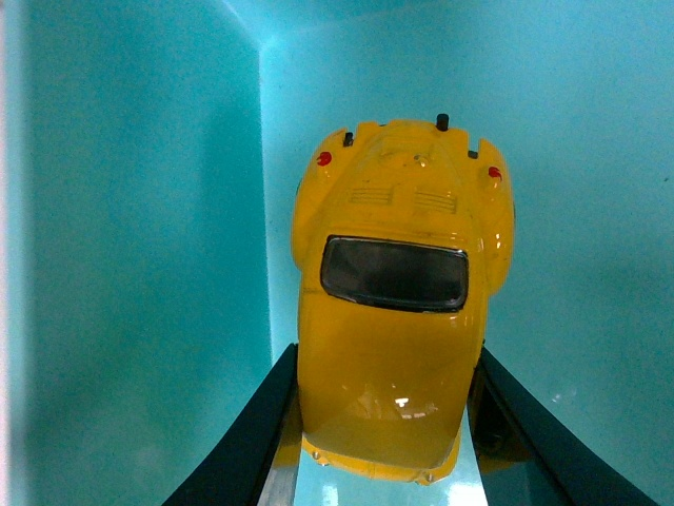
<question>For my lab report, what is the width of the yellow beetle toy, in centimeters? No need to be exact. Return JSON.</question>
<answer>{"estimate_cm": 4}</answer>
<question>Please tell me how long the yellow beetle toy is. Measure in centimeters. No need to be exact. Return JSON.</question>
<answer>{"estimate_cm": 8}</answer>
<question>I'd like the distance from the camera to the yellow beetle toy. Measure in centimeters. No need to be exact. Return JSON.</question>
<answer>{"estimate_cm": 8}</answer>
